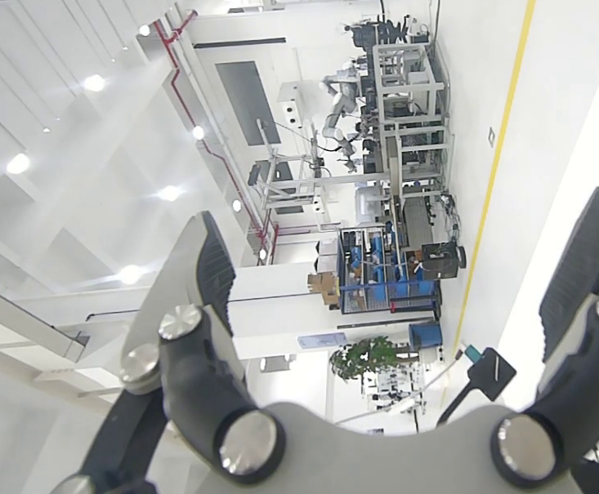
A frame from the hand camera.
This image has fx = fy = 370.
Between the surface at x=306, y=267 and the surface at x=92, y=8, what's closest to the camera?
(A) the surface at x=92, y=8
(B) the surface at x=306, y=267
(A)

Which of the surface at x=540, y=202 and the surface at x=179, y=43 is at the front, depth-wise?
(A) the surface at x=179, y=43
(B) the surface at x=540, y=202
(B)

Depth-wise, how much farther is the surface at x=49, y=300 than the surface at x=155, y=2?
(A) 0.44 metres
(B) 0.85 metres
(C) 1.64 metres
(B)

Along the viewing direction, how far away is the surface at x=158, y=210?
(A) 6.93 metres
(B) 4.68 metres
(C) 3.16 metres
(A)

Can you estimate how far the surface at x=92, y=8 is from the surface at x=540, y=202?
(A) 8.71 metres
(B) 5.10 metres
(B)

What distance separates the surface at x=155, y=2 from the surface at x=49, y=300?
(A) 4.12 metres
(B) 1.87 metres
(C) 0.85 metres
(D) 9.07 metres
(A)

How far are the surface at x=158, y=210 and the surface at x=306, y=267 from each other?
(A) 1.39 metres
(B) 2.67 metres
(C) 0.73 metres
(B)

